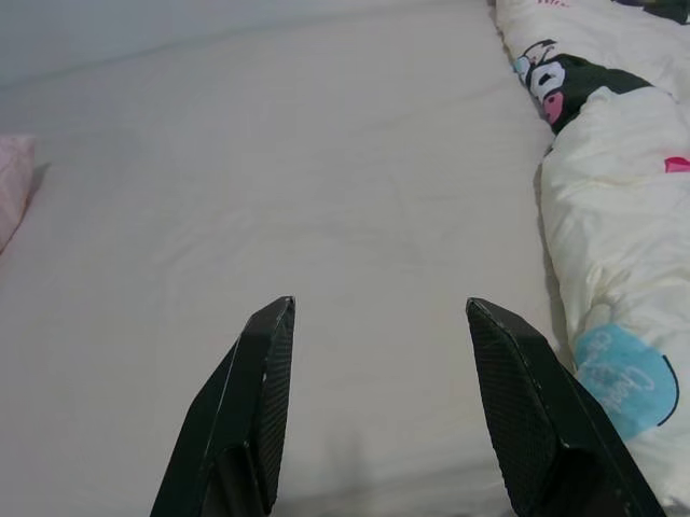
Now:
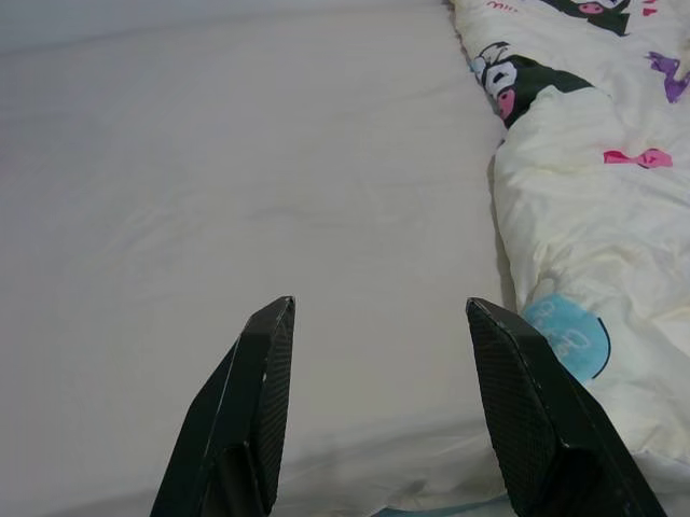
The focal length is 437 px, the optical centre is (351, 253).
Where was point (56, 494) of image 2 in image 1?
out of view
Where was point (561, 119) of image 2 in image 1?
[615, 123]
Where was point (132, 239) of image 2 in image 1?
[172, 258]
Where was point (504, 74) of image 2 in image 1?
[550, 76]
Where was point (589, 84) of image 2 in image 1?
[647, 83]
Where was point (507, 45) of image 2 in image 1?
[553, 44]
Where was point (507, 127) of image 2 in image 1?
[555, 133]
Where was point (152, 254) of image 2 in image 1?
[191, 274]
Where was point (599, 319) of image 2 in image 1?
[665, 357]
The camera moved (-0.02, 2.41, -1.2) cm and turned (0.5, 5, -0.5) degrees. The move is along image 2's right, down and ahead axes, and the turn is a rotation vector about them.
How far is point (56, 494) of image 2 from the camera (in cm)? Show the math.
Match in image 1: out of view, so can't triangulate
Estimated depth ≈ 32.9 cm
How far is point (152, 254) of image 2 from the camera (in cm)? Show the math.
Match in image 1: (191, 274)
Lens distortion: small
Corrected for the turn = (191, 274) rotated by (-0.5, -5, 0.5) degrees = (146, 277)
Parallax in y = 277 - 254 = 23 px
Pixels from centre = 277 - 253 = 24 px
Depth = (focal length × move down - pixels from centre × move ahead) / parallax = (437 × 2.41 - 24 × (-1.2)) / 23 = (1053.17 - (-28.8)) / 23 = 1081.97 / 23 = 47.0 cm
